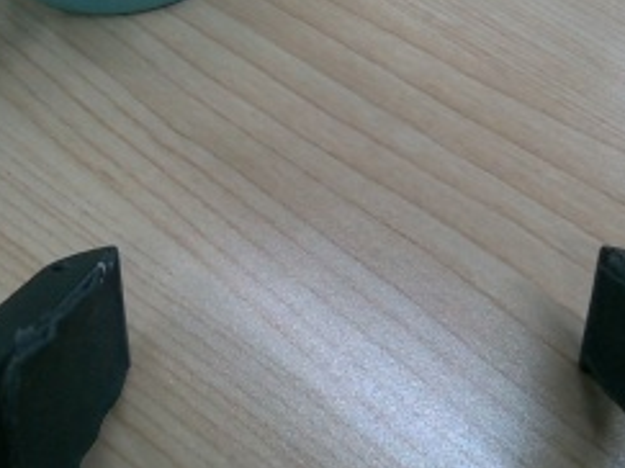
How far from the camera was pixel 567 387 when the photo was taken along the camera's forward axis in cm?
9.9

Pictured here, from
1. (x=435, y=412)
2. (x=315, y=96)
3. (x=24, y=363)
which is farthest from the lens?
(x=315, y=96)

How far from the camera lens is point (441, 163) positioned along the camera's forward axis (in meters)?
0.12

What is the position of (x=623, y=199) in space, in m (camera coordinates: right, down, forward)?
(0.066, -0.007, 0.118)

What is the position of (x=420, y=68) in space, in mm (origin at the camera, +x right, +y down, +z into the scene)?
(26, -40, 137)

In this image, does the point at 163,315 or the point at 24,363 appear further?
the point at 163,315

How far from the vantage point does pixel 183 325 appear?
0.10m

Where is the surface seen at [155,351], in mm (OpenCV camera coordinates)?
(-29, 22, 102)

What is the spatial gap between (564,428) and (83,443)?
0.08 meters

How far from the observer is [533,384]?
100 mm

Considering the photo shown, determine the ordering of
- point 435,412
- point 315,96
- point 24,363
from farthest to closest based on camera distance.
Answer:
point 315,96 > point 435,412 > point 24,363

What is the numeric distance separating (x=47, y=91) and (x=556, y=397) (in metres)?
0.13

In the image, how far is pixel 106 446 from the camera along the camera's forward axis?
9.4 cm

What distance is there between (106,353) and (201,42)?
8.9cm

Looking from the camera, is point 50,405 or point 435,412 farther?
point 435,412

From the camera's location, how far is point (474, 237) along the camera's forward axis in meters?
0.11

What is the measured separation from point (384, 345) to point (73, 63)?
10.2 cm

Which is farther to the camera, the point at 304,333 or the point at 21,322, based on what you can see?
the point at 304,333

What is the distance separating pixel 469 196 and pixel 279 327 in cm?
4.9

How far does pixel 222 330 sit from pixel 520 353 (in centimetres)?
5.5

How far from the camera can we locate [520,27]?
5.66 inches

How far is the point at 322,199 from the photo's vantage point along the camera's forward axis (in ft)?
0.39

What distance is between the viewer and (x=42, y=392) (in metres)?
0.07
